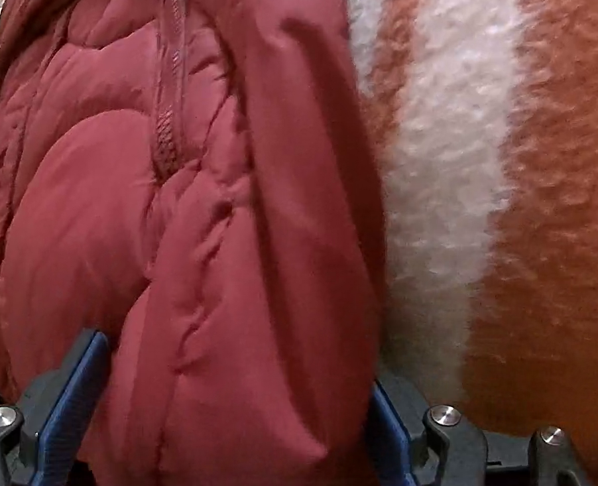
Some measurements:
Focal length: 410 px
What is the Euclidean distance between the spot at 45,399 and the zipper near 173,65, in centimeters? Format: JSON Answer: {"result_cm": 12.7}
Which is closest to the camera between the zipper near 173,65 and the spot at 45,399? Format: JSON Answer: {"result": "spot at 45,399"}
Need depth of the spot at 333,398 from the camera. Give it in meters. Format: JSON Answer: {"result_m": 0.081}
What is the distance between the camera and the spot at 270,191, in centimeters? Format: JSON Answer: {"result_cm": 9.3}
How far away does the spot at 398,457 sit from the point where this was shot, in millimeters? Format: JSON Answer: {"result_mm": 74}
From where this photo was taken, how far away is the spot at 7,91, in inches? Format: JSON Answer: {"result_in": 11.7}
